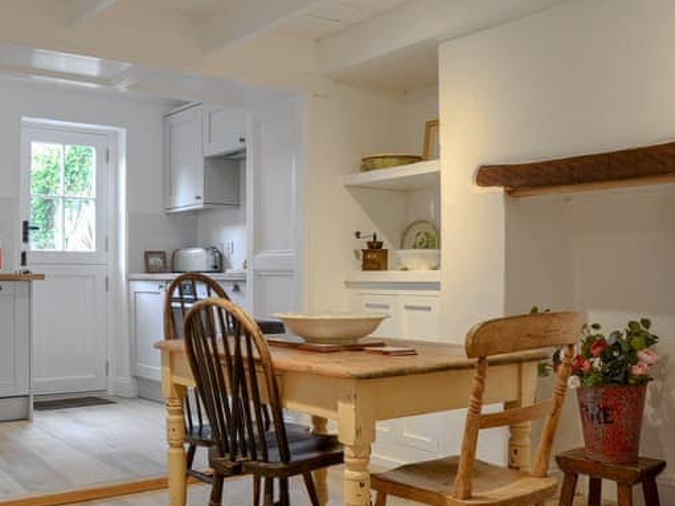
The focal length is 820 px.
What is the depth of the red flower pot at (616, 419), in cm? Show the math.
Opposite edges: (611, 384), (612, 462)
True size ≈ 30.5 cm
Apparent size = sqrt((612 - 611)^2 + (462 - 384)^2) = 78 px
Distance = focal length * true size / apparent size = 820 * 30.5 / 78 = 320.6 cm
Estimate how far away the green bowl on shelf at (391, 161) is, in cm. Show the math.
Opposite edges: (359, 165), (421, 156)
True size ≈ 33.4 cm
Apparent size = sqrt((421 - 359)^2 + (165 - 156)^2) = 63 px
Distance = focal length * true size / apparent size = 820 * 33.4 / 63 = 434.7 cm
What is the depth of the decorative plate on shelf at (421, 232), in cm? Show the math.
Opposite edges: (400, 236), (439, 236)
True size ≈ 21.7 cm
Apparent size = 439 - 400 = 39 px
Distance = focal length * true size / apparent size = 820 * 21.7 / 39 = 456.3 cm
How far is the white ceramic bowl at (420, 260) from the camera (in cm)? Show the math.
Opposite edges: (396, 259), (440, 259)
True size ≈ 22.0 cm
Apparent size = 440 - 396 = 44 px
Distance = focal length * true size / apparent size = 820 * 22.0 / 44 = 410.0 cm
